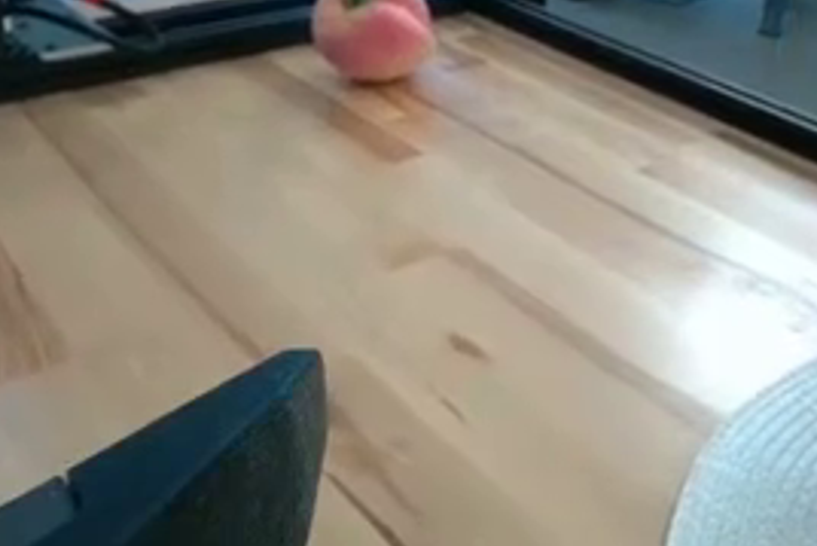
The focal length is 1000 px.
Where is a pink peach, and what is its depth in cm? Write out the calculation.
Position in the image: (373, 38)
Edge pixels: (314, 32), (427, 23)
Apparent size = √((427 − 314)² + (32 − 23)²) = 113 px
True size ≈ 7.4 cm
Depth = focal length × true size ÷ apparent size = 1000 × 7.4 ÷ 113 = 65.5 cm
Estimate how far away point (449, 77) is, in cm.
69.9
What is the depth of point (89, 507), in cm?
7.0
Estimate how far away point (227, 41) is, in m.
0.70
